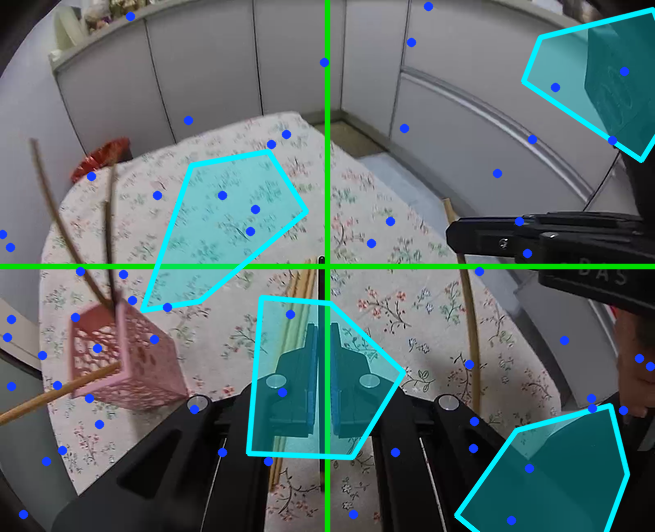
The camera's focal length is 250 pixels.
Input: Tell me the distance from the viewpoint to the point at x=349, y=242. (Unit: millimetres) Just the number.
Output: 304
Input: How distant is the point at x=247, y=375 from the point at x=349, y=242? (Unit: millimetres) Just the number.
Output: 190
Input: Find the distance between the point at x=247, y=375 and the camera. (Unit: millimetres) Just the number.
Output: 217
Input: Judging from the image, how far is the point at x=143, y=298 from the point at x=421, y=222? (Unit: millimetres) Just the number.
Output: 376
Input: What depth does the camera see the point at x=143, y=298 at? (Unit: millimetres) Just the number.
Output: 256
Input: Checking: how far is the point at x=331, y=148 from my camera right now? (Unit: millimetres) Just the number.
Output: 424
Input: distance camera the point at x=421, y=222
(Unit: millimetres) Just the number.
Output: 322
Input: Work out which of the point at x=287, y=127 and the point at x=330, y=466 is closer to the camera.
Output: point at x=330, y=466
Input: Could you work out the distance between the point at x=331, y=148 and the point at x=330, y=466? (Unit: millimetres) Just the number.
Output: 467
